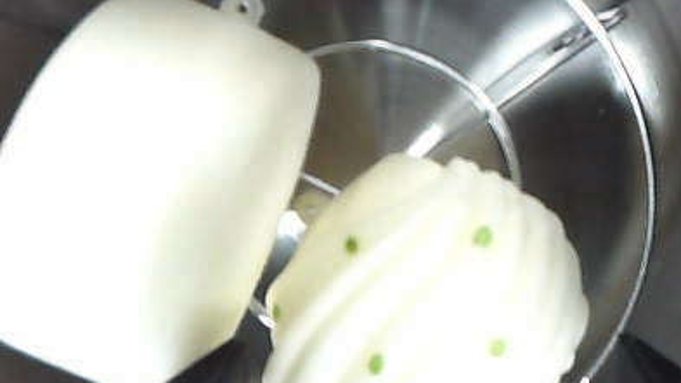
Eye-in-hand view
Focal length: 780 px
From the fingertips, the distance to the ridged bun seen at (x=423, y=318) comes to 11 millimetres.
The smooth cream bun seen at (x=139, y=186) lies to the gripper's left.
